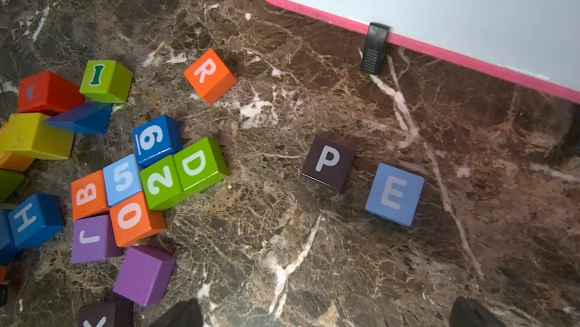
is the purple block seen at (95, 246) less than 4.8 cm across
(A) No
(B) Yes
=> B
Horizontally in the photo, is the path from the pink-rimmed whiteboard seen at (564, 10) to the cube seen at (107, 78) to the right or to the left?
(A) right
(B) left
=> B
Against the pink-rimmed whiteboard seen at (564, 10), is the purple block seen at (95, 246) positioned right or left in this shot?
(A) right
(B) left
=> B
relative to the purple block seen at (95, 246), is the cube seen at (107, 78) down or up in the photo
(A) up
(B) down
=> A
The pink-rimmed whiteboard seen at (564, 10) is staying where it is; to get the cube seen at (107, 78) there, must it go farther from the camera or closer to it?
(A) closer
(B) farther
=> A
